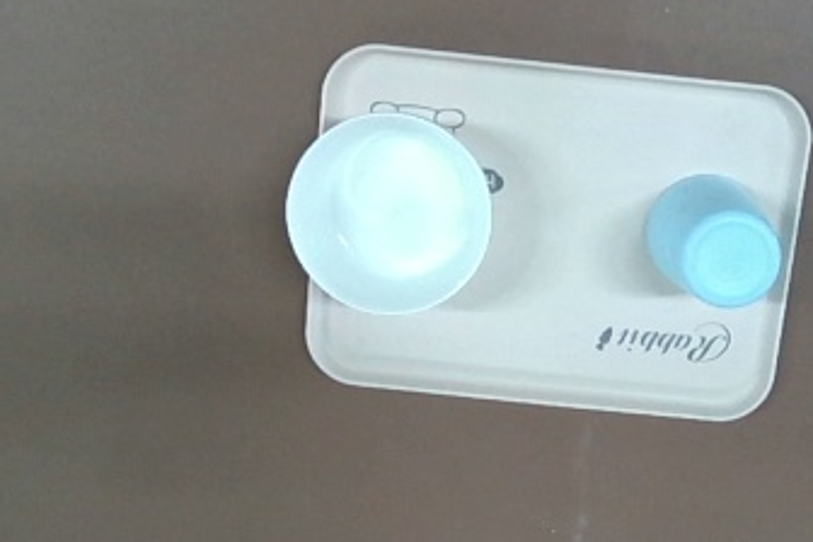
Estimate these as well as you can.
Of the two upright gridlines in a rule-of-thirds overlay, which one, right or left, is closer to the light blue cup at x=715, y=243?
right

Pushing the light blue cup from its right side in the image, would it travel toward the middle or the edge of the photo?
the middle

